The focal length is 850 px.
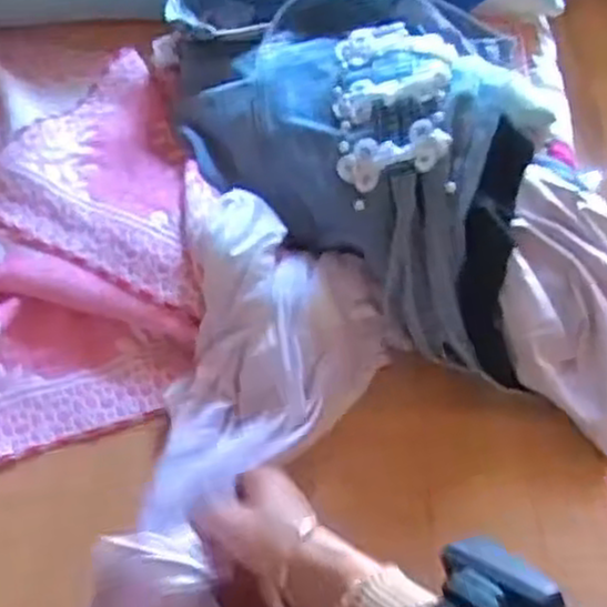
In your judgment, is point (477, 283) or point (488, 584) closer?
point (488, 584)

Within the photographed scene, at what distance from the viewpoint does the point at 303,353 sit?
2.140ft

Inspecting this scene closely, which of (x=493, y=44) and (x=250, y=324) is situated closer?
(x=250, y=324)

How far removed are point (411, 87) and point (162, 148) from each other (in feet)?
0.892

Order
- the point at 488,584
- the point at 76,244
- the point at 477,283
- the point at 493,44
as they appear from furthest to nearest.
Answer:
the point at 493,44
the point at 76,244
the point at 477,283
the point at 488,584

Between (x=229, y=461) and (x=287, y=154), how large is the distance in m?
0.258

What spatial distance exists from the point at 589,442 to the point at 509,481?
2.82 inches

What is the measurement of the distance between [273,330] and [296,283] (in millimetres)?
45

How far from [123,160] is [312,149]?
20.7 cm

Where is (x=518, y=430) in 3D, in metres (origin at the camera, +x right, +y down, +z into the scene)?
(0.171, 0.100, 0.682)

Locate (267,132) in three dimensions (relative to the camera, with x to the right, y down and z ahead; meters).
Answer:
(-0.030, -0.145, 0.712)

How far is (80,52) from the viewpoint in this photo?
892 mm

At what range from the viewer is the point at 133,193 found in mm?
750

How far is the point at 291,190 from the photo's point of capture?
718 millimetres

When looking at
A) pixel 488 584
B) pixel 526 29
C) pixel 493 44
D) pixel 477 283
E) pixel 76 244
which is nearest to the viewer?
pixel 488 584

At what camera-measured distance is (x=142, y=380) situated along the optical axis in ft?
2.257

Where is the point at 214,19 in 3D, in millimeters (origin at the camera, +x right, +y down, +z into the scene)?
(-95, -303, 889)

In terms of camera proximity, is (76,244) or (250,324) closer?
(250,324)

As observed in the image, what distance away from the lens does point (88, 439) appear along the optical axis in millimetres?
653

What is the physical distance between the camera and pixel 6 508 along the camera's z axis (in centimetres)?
61.1

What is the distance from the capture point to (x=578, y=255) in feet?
2.298

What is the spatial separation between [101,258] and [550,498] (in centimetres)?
40.9

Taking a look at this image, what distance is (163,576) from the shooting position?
1.761 feet
